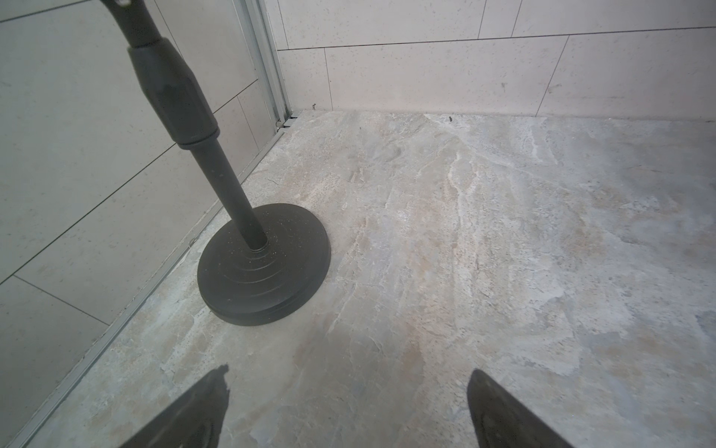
how far do the fingers have to go forward to get to the black stand seen at (264, 262)
=> 10.8 cm
Left/right offset of the black stand seen at (264, 262) with respect to the end effector?
=> 6.9 cm to the left
